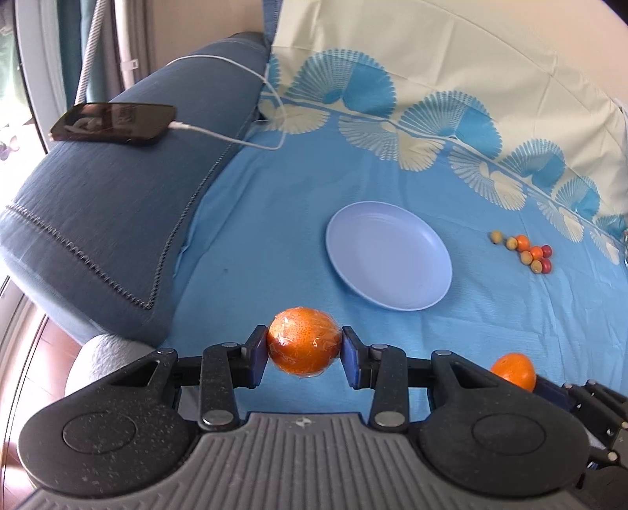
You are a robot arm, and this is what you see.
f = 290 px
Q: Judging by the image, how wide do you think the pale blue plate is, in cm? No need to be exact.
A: ~19 centimeters
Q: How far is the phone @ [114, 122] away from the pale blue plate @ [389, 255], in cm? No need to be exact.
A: ~40 centimeters
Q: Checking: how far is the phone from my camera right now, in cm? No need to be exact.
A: ~25 centimeters
